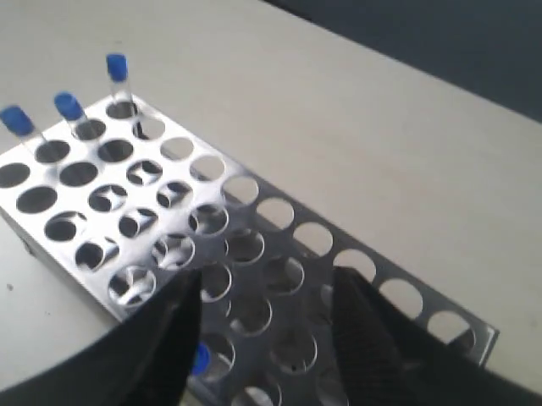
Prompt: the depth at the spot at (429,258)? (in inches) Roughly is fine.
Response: Roughly 13 in.

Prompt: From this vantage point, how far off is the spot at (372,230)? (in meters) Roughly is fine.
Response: I'd say 0.33 m.

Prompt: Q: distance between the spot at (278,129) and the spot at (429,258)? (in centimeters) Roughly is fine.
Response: Roughly 18 cm in a straight line.

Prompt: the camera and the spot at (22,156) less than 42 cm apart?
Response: Yes

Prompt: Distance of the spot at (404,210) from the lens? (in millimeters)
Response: About 347 mm from the camera.

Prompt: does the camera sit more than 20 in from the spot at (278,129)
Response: No

